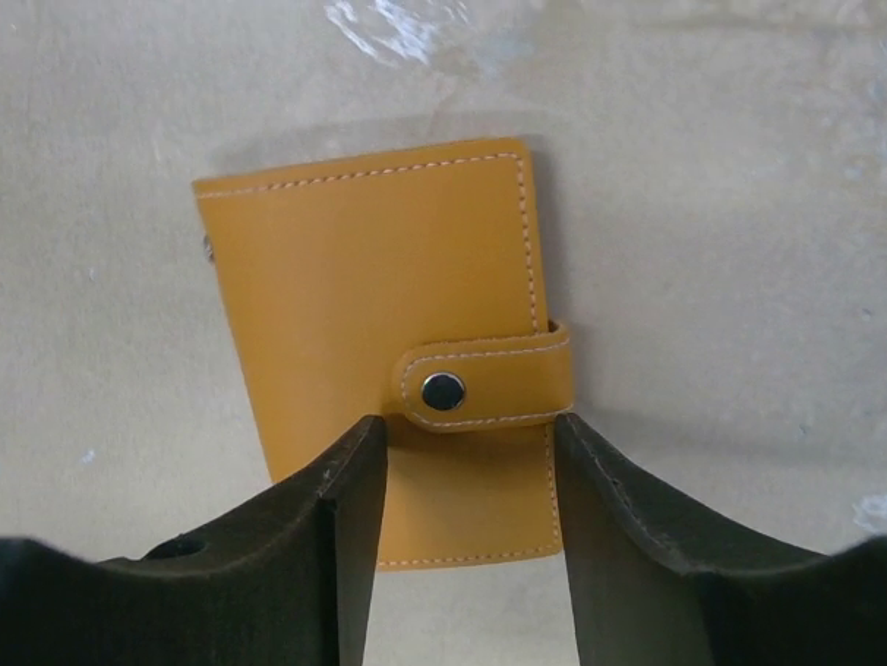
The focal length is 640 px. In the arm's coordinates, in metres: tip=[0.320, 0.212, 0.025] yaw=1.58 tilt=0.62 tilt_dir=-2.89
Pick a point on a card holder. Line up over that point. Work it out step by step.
Card holder: at (375, 245)
Spot straight below the gripper: (469, 426)
Offset right in the picture ≈ -0.022 m
Offset up in the picture ≈ 0.042 m
Picture right, in the arm's axes = (cos(yaw), sin(yaw)) = (cos(1.58), sin(1.58)) = (-0.009, 1.000)
Picture up, in the arm's axes = (-sin(yaw), cos(yaw)) = (-1.000, -0.009)
Move = offset right * picture right + offset up * picture up = -0.022 * (-0.009, 1.000) + 0.042 * (-1.000, -0.009) = (-0.042, -0.022) m
Target = tip + move = (0.320, 0.212) + (-0.042, -0.022) = (0.278, 0.190) m
Length of the move = sqrt((-0.042)^2 + (-0.022)^2) = 0.047 m
Lined up already (within 0.02 m)? 0.047 >= 0.02, so no
